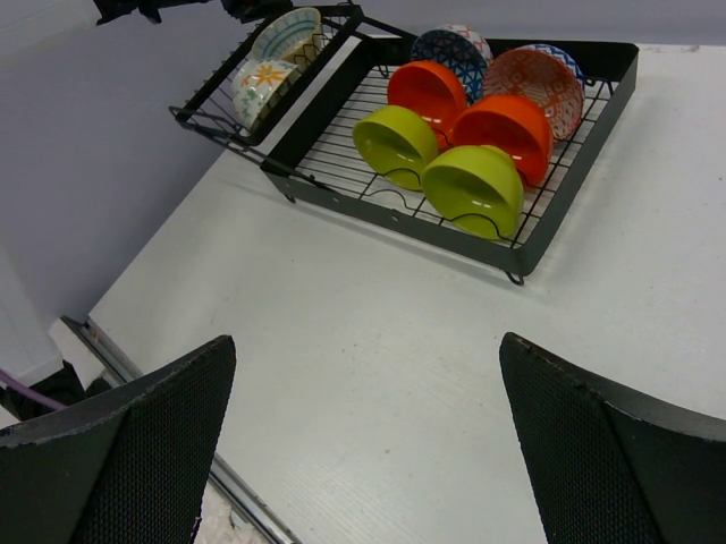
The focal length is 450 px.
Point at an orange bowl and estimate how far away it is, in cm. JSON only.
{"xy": [507, 121], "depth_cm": 43.6}
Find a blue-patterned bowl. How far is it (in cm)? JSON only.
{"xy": [452, 45], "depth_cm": 53.6}
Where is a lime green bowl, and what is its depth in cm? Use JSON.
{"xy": [394, 130], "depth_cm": 48.5}
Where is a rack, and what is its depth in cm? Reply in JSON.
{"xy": [306, 152], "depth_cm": 67.7}
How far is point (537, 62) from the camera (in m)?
0.458
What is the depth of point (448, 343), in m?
0.459
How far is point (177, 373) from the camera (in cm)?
10.6
